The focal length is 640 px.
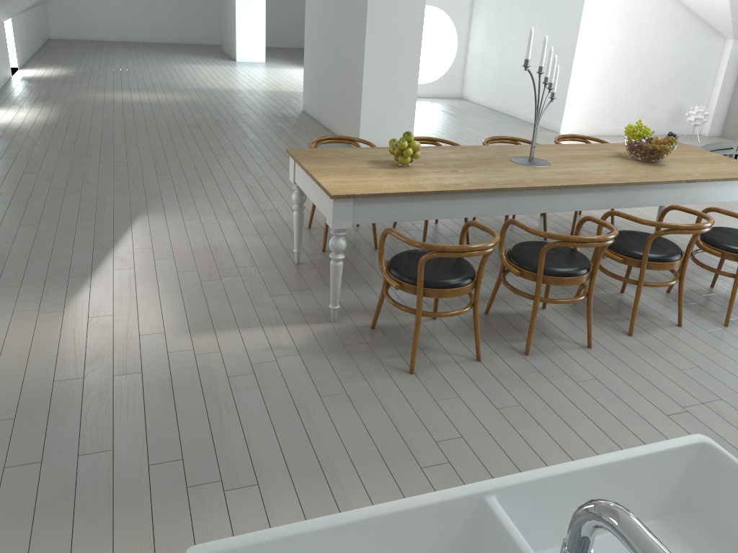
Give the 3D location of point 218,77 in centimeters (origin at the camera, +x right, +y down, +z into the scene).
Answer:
(-298, -358, 1269)

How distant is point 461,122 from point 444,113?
0.71 m

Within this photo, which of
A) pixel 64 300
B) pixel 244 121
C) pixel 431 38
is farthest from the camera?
pixel 431 38

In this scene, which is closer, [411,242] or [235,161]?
[411,242]

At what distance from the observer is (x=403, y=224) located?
17.6ft

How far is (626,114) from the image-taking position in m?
9.69

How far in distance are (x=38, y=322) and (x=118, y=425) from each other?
1105mm

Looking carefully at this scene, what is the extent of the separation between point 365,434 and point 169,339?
4.17ft

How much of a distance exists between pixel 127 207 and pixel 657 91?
26.4ft

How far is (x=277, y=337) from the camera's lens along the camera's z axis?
3517 millimetres

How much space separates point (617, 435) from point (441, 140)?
2925 mm

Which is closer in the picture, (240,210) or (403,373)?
(403,373)

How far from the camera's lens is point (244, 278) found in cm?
419

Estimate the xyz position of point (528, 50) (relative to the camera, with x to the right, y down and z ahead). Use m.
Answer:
(0.91, -1.19, 3.66)

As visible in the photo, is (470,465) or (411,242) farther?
(411,242)

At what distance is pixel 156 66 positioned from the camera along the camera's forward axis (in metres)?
13.6

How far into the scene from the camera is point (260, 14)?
15141mm

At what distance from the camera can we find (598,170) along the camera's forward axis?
167 inches

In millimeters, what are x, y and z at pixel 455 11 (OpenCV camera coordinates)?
(1568, -4474, 11633)

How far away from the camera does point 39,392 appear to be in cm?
292

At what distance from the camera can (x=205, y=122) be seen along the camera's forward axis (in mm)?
8617

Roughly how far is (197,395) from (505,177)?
2.19 m

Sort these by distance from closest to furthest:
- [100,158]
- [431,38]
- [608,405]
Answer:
[608,405], [100,158], [431,38]
